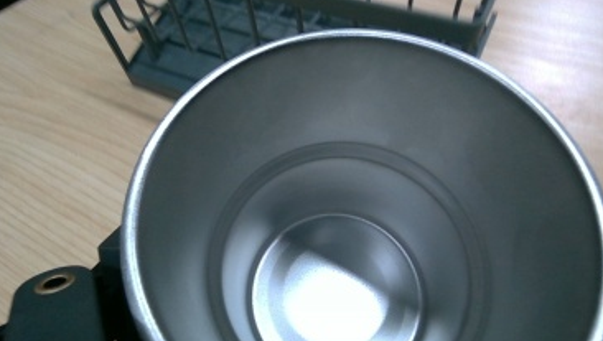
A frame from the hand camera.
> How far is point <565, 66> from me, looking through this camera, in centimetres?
Roughly 25.0 cm from the viewpoint.
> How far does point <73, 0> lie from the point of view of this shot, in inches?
Around 14.5 in.
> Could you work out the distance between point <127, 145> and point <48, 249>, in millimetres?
That's roughly 78 mm.
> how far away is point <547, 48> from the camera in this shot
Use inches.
Roughly 10.4 in.
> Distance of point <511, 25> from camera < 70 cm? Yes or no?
yes
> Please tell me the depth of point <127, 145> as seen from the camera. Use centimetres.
It's 24.4 cm away.
